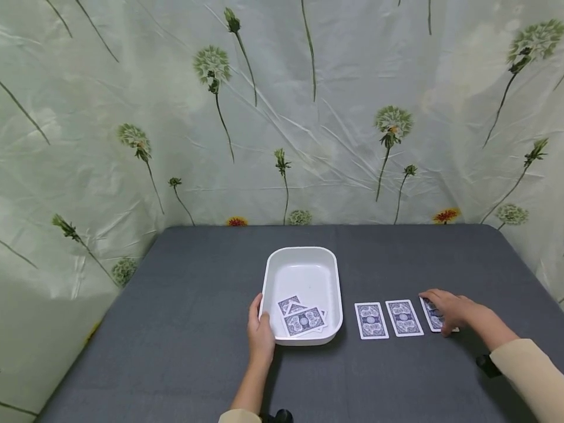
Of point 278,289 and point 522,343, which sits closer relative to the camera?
point 522,343

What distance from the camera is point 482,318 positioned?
412 millimetres

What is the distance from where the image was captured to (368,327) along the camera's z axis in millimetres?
560

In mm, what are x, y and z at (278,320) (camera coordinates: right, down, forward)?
(-6, 261, 596)

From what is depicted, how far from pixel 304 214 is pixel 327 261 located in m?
0.205

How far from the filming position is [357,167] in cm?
69.2

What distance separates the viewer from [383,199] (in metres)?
0.741

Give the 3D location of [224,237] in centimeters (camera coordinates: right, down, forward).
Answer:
(-17.0, 8.6, 84.0)

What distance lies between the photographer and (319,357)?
0.525 meters

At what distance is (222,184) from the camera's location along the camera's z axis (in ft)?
2.553

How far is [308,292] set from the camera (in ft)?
2.094

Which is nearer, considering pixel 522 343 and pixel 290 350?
pixel 522 343

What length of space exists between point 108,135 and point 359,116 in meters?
0.578

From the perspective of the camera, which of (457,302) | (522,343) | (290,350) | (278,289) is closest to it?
(522,343)

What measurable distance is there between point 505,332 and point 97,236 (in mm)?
844

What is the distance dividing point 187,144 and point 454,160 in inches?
25.85

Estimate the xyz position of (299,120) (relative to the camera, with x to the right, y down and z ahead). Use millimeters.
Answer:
(40, -232, 629)

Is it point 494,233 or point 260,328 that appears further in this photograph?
point 494,233

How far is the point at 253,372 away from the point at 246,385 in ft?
0.072

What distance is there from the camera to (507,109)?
555 mm

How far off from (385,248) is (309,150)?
0.351 m

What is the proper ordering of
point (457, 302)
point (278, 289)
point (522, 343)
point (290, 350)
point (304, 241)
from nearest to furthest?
point (522, 343) → point (457, 302) → point (290, 350) → point (278, 289) → point (304, 241)

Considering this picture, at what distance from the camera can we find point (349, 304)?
612 millimetres
